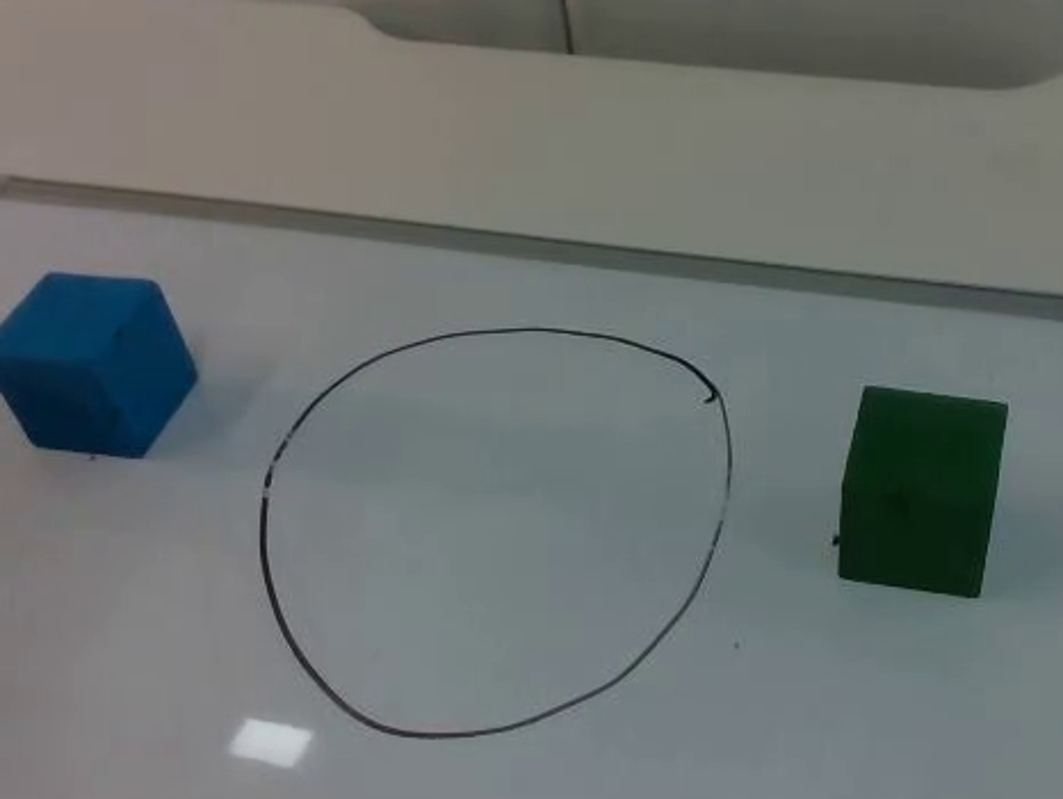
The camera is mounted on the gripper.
### quick check: the green cube at pixel (920, 487) or the blue cube at pixel (99, 368) closer to cam?
the green cube

### how long is the green cube at pixel (920, 487)
66 millimetres

### how wide the green cube at pixel (920, 487) is?
47 millimetres

